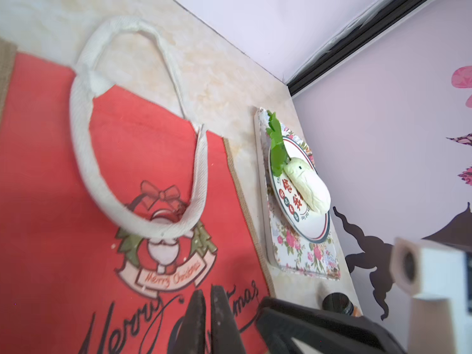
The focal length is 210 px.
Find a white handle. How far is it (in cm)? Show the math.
Position in the image: (90, 84)
Edge pixels: (91, 36), (181, 235)
Size in pixels = √((181 - 91)² + (235 - 36)²) = 218 px
Real size ≈ 22.6 cm
Depth = focal length · real size / size in pixels = 210 · 22.6 / 218 = 21.8 cm
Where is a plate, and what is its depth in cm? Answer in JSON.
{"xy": [309, 223], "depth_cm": 40.7}
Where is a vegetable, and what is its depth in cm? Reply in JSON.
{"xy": [280, 158], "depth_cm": 34.2}
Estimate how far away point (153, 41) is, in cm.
30.4
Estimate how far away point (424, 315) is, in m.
0.134
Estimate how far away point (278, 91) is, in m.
0.580
